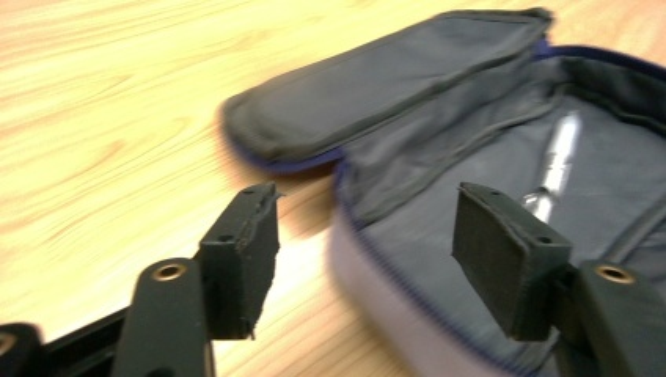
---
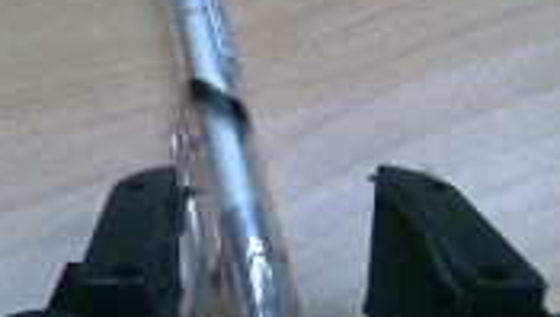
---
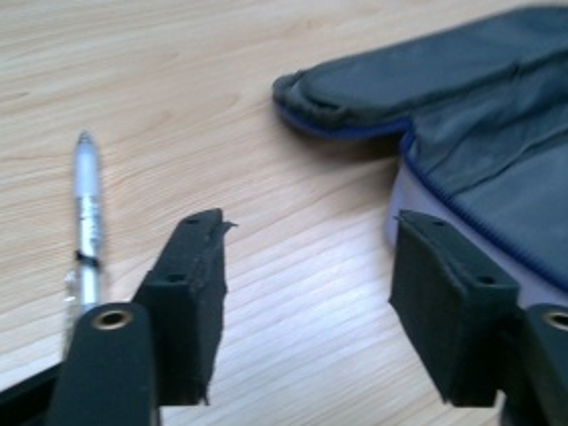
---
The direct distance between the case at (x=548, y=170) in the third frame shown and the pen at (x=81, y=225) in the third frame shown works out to 8.7 inches.
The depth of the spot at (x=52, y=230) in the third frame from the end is 6.6 inches.
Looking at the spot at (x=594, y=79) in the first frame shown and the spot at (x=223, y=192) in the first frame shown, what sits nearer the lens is the spot at (x=223, y=192) in the first frame shown.
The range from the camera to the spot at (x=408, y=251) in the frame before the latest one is 3.4 inches.
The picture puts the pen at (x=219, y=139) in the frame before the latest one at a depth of 4.8 inches.
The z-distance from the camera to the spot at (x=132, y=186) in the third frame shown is 8.6 inches.
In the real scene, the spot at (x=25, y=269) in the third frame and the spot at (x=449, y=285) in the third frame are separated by 7.0 inches, point to point.
